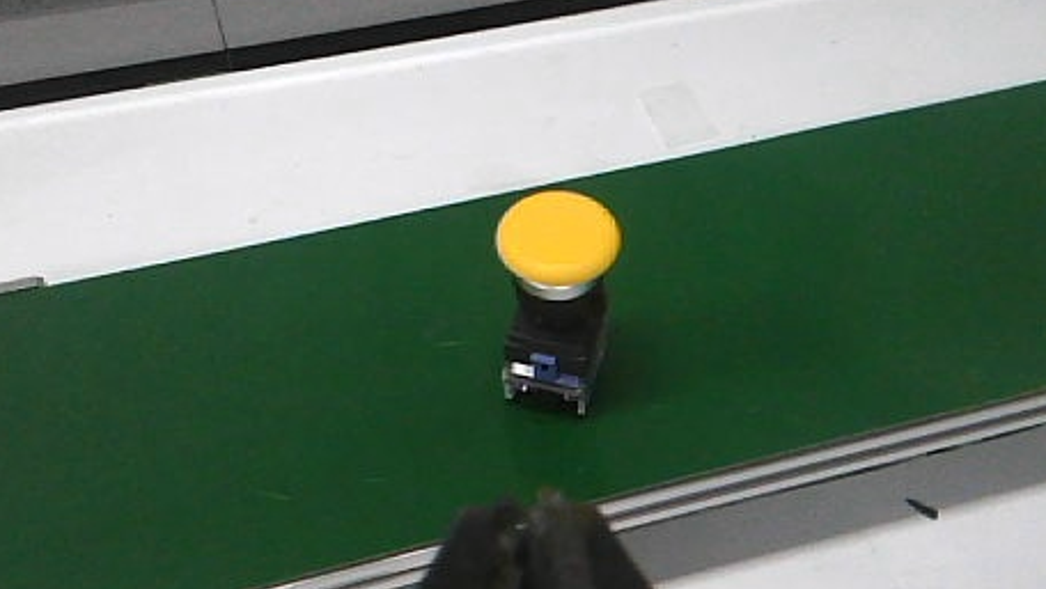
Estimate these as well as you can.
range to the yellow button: 341 millimetres
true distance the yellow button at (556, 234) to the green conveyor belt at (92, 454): 178 millimetres
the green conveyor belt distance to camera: 385 millimetres
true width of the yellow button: 38 millimetres
